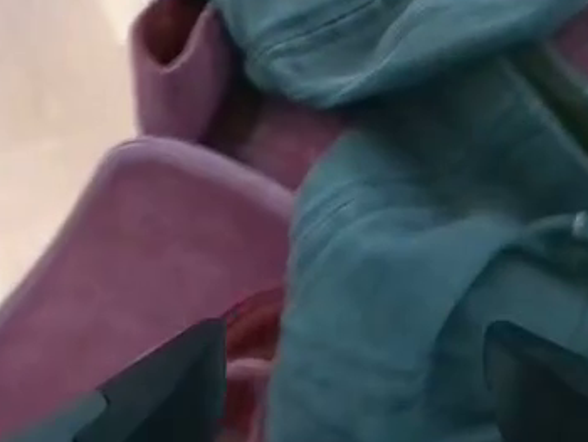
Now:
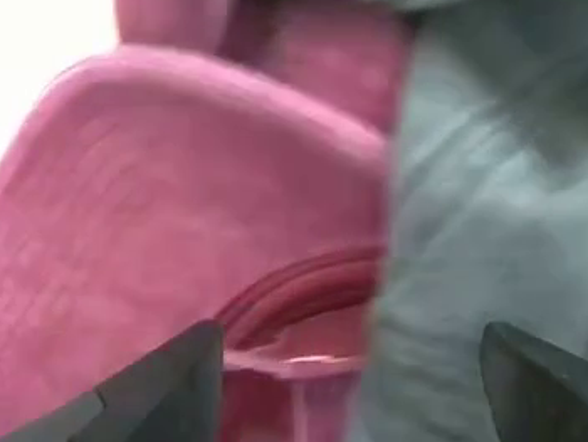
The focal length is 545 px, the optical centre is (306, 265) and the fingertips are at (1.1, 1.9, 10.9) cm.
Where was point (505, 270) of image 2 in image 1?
[357, 296]
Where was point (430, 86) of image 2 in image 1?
[336, 160]
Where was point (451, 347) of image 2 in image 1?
[327, 354]
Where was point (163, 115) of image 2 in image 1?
[165, 184]
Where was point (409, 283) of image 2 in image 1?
[295, 303]
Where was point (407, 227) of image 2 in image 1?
[294, 262]
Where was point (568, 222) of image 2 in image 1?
[403, 259]
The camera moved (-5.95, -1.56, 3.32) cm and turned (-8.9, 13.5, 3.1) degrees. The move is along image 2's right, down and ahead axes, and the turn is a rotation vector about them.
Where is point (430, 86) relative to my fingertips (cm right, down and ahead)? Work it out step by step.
Same point in image 1: (336, 160)
Lens distortion: small
Corrected for the turn = (336, 160) rotated by (8.9, -13.5, -3.1) degrees = (196, 68)
Disparity in x = 196 - 430 = -234 px
Pixels from centre = 196 - 306 = -110 px
Depth = (focal length × move right - pixels from centre × move ahead) / disparity = (545 × (-5.95) - (-110) × 3.32) / (-234) = (-3242.75 - (-365.2)) / (-234) = -2877.55 / (-234) = 12.3 cm
Right of the camera = (x - centre x) × depth / focal length = (430 - 306) × 12.3 / 545 = 2.8 cm
Down from the camera = (y - centre y) × depth / focal length = (86 - 265) × 12.3 / 545 = -4.0 cm
From the fingertips = (right, down, depth) - fingertips = (2.8, -4.0, 12.3) - (1.1, 1.9, 10.9) = (1.7, -5.9, 1.4) cm
Between the fingers? no
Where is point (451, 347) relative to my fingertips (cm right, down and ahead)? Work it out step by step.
Same point in image 1: (327, 354)
Lens distortion: small
Corrected for the turn = (327, 354) rotated by (8.9, -13.5, -3.1) degrees = (200, 271)
Disparity in x = 200 - 451 = -251 px
Pixels from centre = 200 - 306 = -106 px
Depth = (focal length × move right - pixels from centre × move ahead) / disparity = (545 × (-5.95) - (-106) × 3.32) / (-251) = (-3242.75 - (-351.92)) / (-251) = -2890.83 / (-251) = 11.5 cm
Right of the camera = (x - centre x) × depth / focal length = (451 - 306) × 11.5 / 545 = 3.1 cm
Down from the camera = (y - centre y) × depth / focal length = (347 - 265) × 11.5 / 545 = 1.7 cm
From the fingertips = (right, down, depth) - fingertips = (3.1, 1.7, 11.5) - (1.1, 1.9, 10.9) = (2.0, -0.2, 0.6) cm
Between the fingers? maybe
